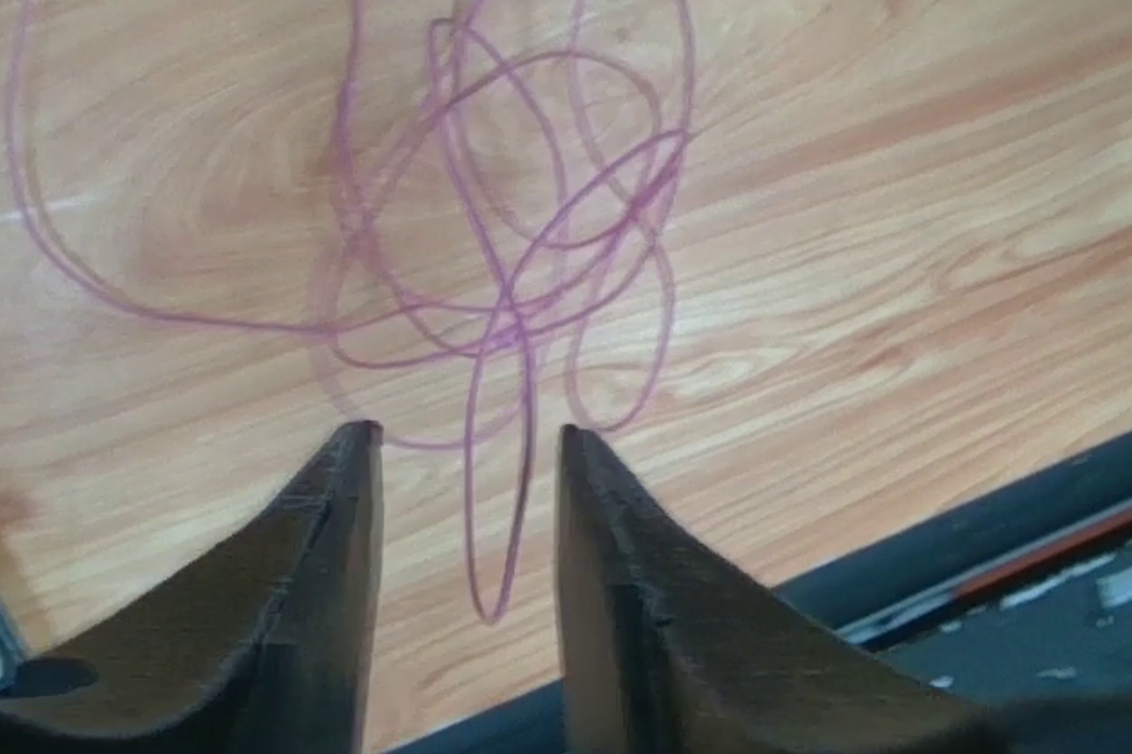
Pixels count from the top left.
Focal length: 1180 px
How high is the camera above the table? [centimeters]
It's 31.1 cm up.

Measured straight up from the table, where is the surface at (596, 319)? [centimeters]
It's 0.0 cm up.

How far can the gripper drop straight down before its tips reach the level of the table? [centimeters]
I'd estimate 17.3 cm.

